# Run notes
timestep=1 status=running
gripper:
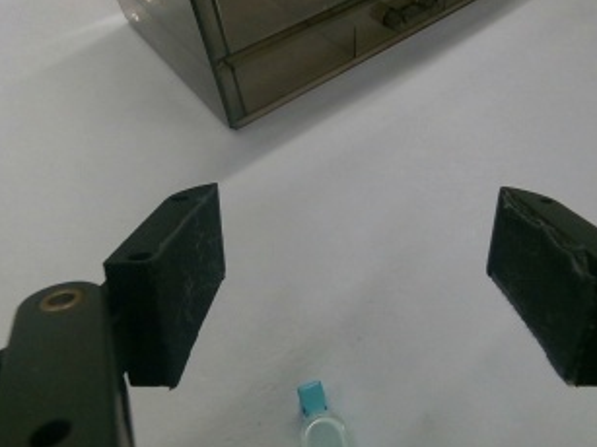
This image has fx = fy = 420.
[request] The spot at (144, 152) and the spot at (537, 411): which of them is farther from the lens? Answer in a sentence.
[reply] In this photo, of the spot at (144, 152) and the spot at (537, 411), the more distant one is the spot at (144, 152).
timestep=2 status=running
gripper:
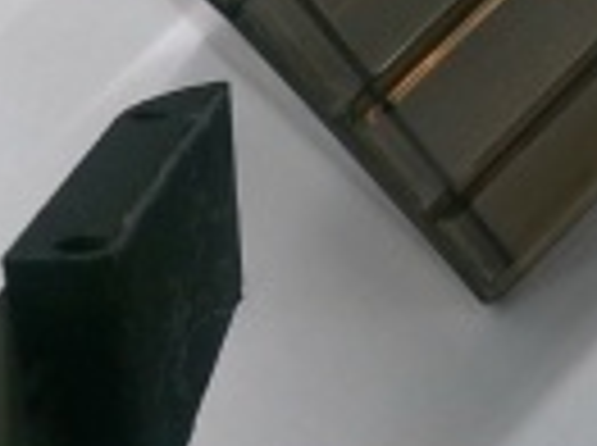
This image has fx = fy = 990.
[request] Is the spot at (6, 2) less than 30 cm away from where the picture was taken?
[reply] no
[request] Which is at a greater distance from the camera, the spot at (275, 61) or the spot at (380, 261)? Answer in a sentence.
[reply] Ranking the spot at (275, 61) and the spot at (380, 261) by depth, the farther comes out as the spot at (380, 261).
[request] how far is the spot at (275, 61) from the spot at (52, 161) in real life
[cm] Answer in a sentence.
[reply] A straight line from the spot at (52, 161) to the spot at (275, 61) would be 17.3 cm long.
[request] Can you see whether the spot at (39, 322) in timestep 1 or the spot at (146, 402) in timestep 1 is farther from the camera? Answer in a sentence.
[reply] Of the two, the spot at (39, 322) in timestep 1 and the spot at (146, 402) in timestep 1, the farther is the spot at (146, 402) in timestep 1.
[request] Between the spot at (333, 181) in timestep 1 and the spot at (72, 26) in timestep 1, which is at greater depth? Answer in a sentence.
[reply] Between the spot at (333, 181) in timestep 1 and the spot at (72, 26) in timestep 1, the object deeper in the scene is the spot at (72, 26) in timestep 1.
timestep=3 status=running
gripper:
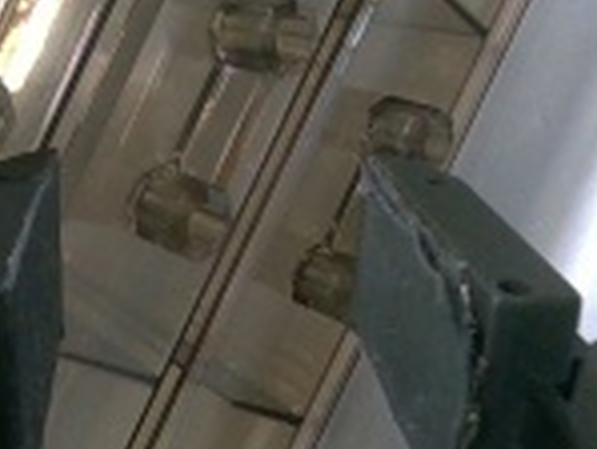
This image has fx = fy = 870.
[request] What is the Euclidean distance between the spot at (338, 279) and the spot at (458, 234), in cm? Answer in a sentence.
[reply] The segment joining the spot at (338, 279) and the spot at (458, 234) has a length of 4.7 cm.
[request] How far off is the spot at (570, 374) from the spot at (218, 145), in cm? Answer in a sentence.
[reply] The direct distance between the spot at (218, 145) and the spot at (570, 374) works out to 5.1 cm.
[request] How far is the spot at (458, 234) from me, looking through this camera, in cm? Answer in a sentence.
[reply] The z-distance from the camera to the spot at (458, 234) is 9.1 cm.
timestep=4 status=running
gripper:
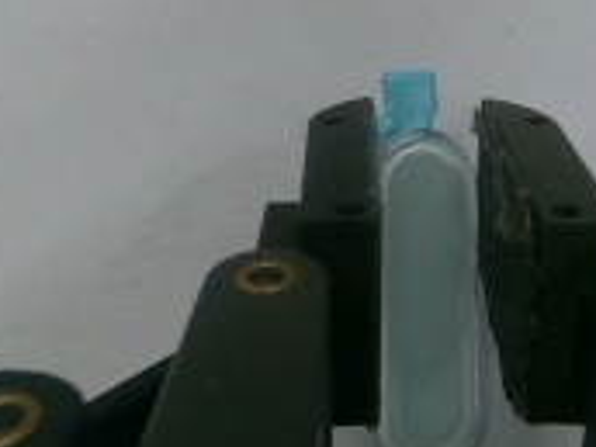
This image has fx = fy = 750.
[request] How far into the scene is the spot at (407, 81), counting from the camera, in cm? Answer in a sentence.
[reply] By my estimate, the spot at (407, 81) is 9.9 cm from the camera.
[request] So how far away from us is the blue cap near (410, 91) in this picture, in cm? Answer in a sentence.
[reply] The blue cap near (410, 91) is at a depth of 9.8 cm.
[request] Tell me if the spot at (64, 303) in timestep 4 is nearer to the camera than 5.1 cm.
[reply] no
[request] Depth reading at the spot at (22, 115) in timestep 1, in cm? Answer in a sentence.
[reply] By my estimate, the spot at (22, 115) in timestep 1 is 23.9 cm from the camera.
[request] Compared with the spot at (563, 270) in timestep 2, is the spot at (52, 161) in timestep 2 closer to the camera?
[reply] no
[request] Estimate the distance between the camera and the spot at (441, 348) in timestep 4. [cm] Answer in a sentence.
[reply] The spot at (441, 348) in timestep 4 is at a depth of 9.4 cm.
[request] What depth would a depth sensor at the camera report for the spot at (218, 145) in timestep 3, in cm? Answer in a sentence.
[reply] Looking through the camera, the spot at (218, 145) in timestep 3 is about 11.2 cm away.
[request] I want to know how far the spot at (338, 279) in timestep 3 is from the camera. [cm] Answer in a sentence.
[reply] From where the picture was taken, the spot at (338, 279) in timestep 3 is about 13.7 cm away.
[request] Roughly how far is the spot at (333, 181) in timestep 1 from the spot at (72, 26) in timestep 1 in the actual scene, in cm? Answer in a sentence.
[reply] The distance of the spot at (333, 181) in timestep 1 from the spot at (72, 26) in timestep 1 is about 21.6 cm.
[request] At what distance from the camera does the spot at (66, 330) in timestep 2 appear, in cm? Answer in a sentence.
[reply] The distance between the lens and the spot at (66, 330) in timestep 2 is 8.1 cm.
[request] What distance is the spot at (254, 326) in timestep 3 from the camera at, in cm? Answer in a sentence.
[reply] The distance between the camera and the spot at (254, 326) in timestep 3 comes out to 13.5 cm.
